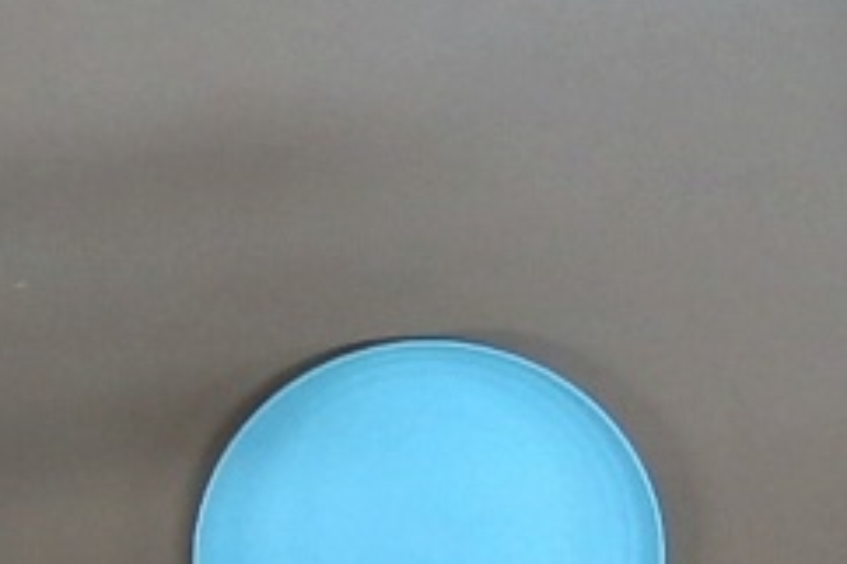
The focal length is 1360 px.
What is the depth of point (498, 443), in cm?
57.5
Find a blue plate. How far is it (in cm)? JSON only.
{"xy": [425, 562], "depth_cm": 58.8}
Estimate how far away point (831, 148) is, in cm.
55.1
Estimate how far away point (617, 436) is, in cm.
56.8
